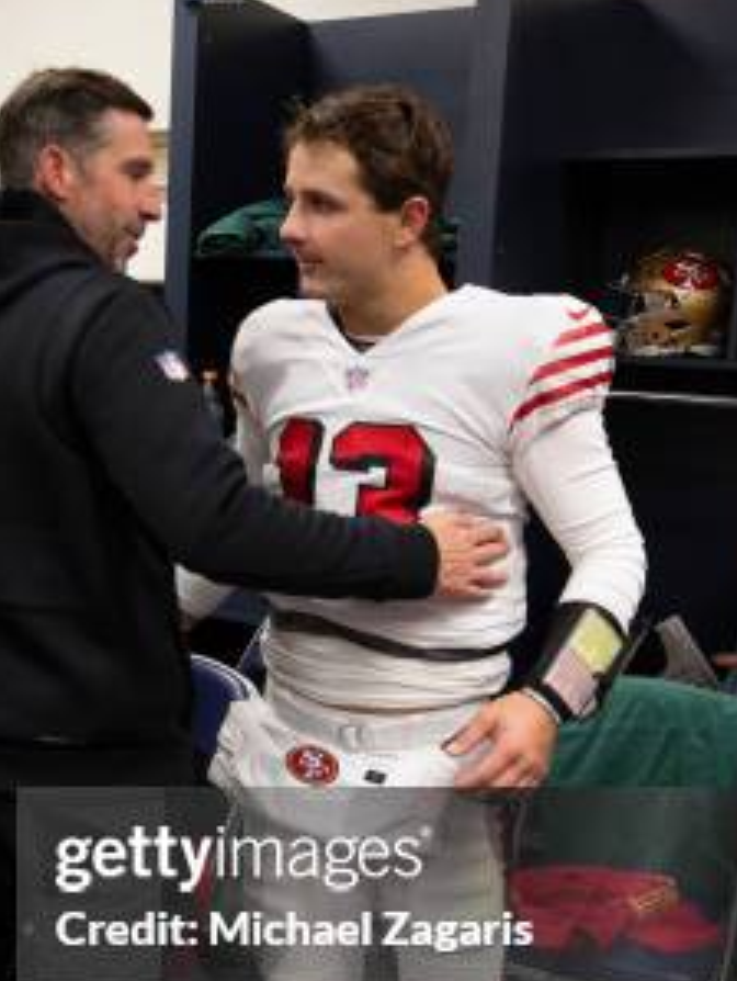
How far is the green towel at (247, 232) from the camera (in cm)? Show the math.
Opposite edges: (197, 238), (282, 238)
Physical span ≈ 18.5 cm
Span in the image = 282 − 197 = 85 px
Focal length ≈ 1210 px
Depth = focal length × physical span ÷ span in the image = 1210 × 18.5 ÷ 85 = 263.4 cm
